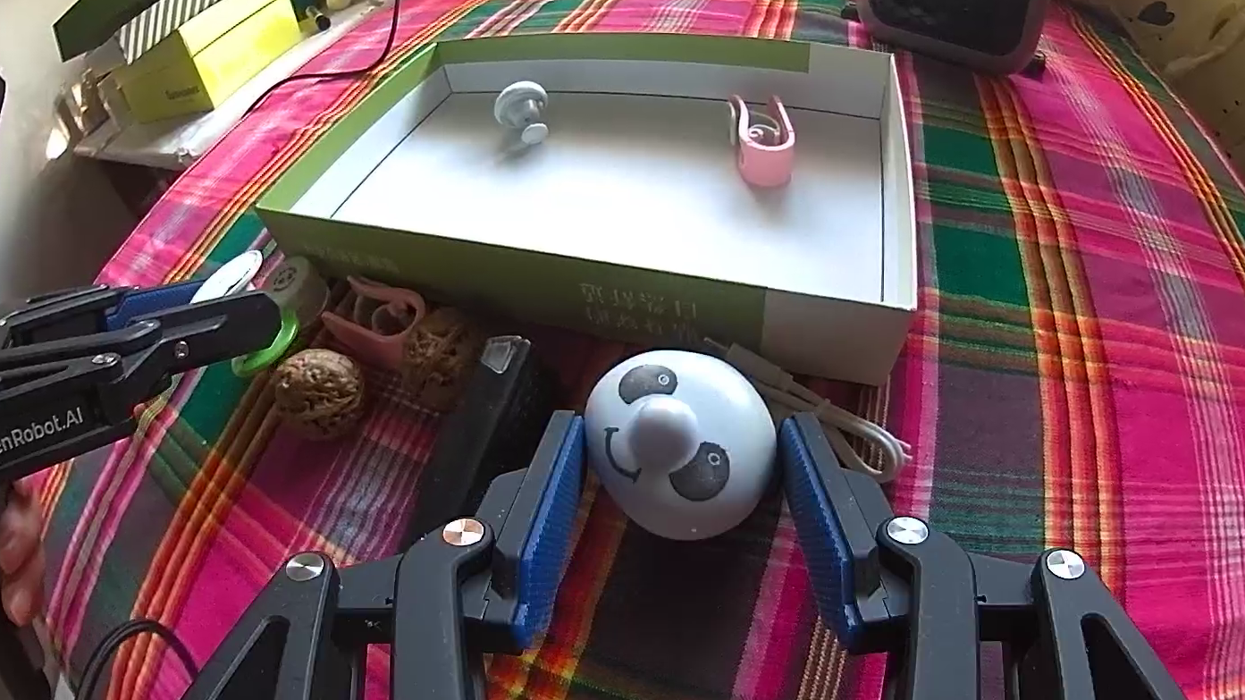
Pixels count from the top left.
<question>Going to the pink clip after the white panda-faced egg toy, would the gripper head left or right?
A: left
B: right</question>
<answer>A</answer>
<question>Turned a quarter turn counterclockwise, would the white panda-faced egg toy sit above the pink clip in the picture?
A: yes
B: no</question>
<answer>A</answer>
<question>Suppose the image is cut down the middle and the two halves trade places. Would the part of the box at <826, 315> then sit in the left-hand half?
A: yes
B: no</question>
<answer>A</answer>
<question>If the items were listed from top to bottom as they appear in the image, would the pink clip come after the white panda-faced egg toy?
A: yes
B: no</question>
<answer>B</answer>
<question>Reading the photo row by row from the bottom, which of the pink clip or the white panda-faced egg toy would you reach first?
A: the white panda-faced egg toy
B: the pink clip</question>
<answer>A</answer>
<question>Applying a synthetic depth-of-field filter focused right near the lens, which would lose less detail, the pink clip or the white panda-faced egg toy?
A: the white panda-faced egg toy
B: the pink clip</question>
<answer>A</answer>
